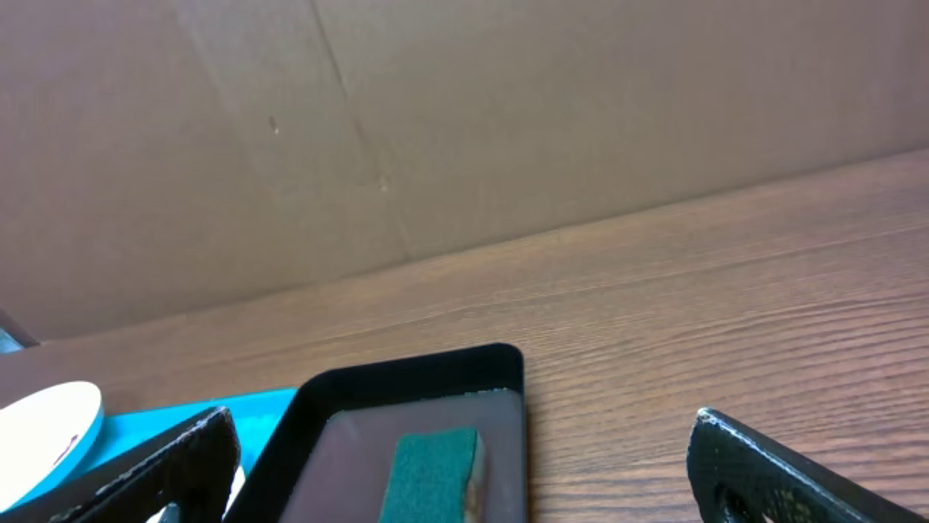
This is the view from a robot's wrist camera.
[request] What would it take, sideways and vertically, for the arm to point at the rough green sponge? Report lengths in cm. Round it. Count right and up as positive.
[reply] -2, -16
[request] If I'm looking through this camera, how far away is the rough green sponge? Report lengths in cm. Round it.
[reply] 27
